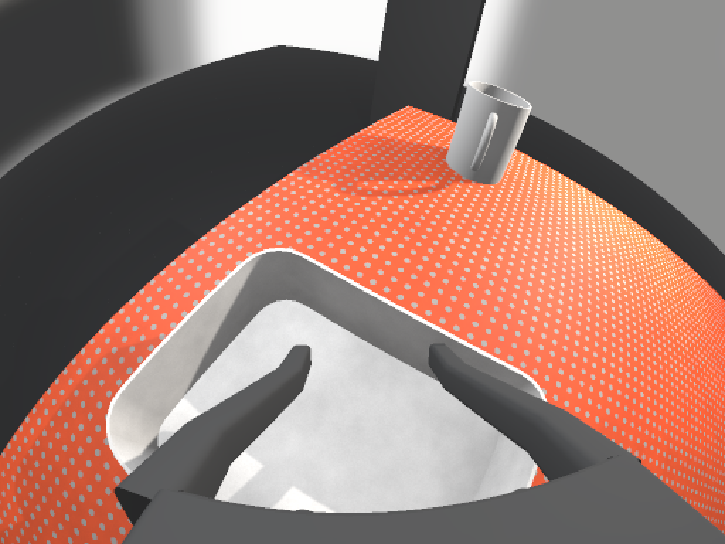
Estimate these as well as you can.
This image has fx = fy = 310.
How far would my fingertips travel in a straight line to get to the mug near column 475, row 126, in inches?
11.7
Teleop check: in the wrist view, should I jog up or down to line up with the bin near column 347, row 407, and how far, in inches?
1.6 down
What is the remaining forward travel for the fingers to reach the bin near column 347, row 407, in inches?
0.7
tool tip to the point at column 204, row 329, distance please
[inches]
3.8
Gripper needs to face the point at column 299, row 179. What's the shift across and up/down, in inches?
2.7 to the left; 5.1 up
